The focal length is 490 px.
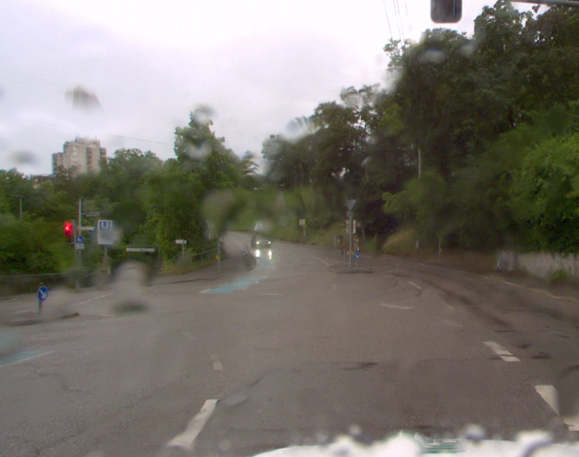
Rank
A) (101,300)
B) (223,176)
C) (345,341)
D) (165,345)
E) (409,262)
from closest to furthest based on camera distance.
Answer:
(345,341), (165,345), (101,300), (409,262), (223,176)

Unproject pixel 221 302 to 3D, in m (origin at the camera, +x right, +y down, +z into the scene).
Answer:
(-2.00, 2.38, 16.69)

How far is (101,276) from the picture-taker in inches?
1316

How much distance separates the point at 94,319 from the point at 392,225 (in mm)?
42375

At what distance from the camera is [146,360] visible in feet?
26.9

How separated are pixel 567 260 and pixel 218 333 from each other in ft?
49.7

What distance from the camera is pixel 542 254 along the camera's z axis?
20771mm

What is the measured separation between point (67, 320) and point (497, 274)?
17873 millimetres

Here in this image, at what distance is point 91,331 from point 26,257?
18.4 metres

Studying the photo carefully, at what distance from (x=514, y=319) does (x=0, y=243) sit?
84.1ft

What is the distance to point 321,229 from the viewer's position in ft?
230

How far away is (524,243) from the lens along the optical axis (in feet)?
74.9

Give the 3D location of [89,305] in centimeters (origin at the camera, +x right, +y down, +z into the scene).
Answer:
(-647, 267, 1892)

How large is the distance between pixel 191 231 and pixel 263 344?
1152 inches

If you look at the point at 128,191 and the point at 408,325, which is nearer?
the point at 408,325

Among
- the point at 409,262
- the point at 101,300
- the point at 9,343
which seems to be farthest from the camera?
the point at 409,262

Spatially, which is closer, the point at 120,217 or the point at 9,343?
the point at 9,343

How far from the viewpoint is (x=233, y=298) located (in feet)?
59.1

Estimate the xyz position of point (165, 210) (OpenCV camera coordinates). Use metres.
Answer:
(-8.57, -1.25, 39.92)

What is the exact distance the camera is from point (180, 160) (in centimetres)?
4175

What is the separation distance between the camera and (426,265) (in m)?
32.5

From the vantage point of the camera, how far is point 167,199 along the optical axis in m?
37.1

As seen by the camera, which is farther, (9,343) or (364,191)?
(364,191)
